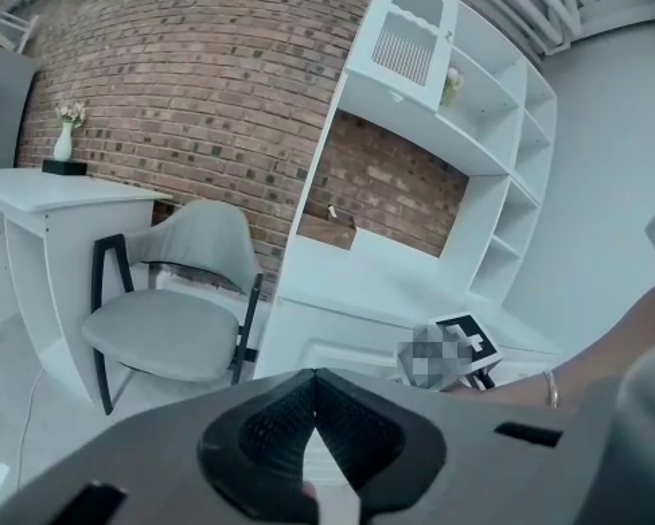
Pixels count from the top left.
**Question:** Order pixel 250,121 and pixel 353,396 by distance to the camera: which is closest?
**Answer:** Pixel 353,396

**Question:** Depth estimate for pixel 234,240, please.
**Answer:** 68.5 centimeters

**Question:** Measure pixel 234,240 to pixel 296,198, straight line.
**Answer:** 31.9 centimeters

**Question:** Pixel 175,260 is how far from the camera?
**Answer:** 64.2 centimeters

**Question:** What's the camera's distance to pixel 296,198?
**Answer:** 83.9 centimeters

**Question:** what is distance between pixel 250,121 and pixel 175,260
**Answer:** 63.6 centimeters

